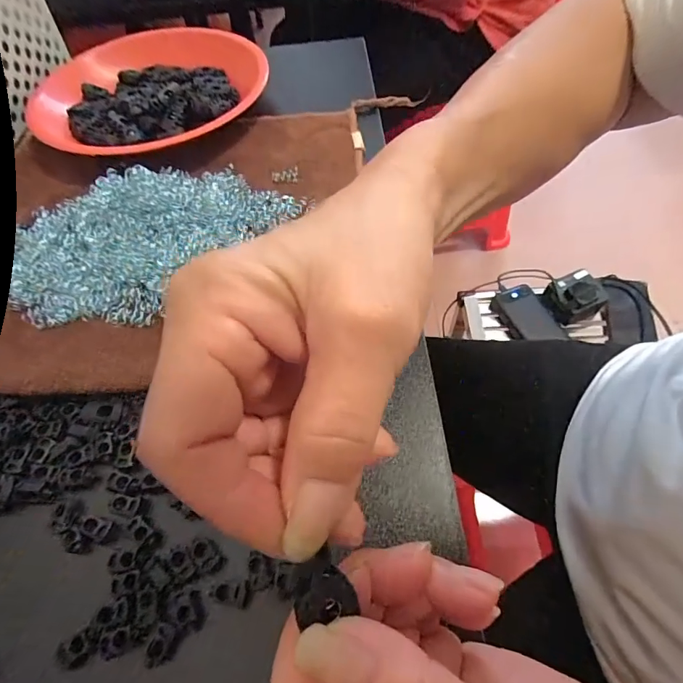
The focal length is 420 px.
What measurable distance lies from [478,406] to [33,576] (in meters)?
0.43

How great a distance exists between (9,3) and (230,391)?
0.43 m

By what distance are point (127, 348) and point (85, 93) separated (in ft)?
0.95

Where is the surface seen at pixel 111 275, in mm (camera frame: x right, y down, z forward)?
(-137, -39, 253)

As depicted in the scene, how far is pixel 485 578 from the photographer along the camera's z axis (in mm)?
143

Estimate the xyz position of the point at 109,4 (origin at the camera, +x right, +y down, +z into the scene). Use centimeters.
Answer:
(-27.6, -40.0, 50.4)

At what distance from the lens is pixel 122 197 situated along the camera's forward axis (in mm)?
279

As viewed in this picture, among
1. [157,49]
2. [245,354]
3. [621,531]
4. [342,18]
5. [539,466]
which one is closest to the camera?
[245,354]

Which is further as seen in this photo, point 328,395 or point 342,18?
point 342,18

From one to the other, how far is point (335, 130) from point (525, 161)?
189 mm

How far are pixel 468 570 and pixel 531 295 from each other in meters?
0.69

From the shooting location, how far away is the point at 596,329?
729 mm

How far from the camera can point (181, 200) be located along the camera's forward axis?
0.28m

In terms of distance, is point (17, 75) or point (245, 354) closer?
point (245, 354)

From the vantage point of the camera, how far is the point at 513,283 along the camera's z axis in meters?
0.79

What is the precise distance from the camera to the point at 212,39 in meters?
0.40

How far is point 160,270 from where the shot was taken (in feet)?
0.84

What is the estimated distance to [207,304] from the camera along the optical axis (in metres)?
0.11

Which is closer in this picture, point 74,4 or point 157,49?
point 157,49

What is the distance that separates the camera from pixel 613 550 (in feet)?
0.90

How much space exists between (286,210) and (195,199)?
2.39 inches

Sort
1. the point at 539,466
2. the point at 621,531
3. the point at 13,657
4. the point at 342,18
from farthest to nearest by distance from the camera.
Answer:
the point at 342,18 → the point at 539,466 → the point at 621,531 → the point at 13,657

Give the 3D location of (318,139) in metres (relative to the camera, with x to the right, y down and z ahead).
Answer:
(-0.018, -0.161, 0.339)
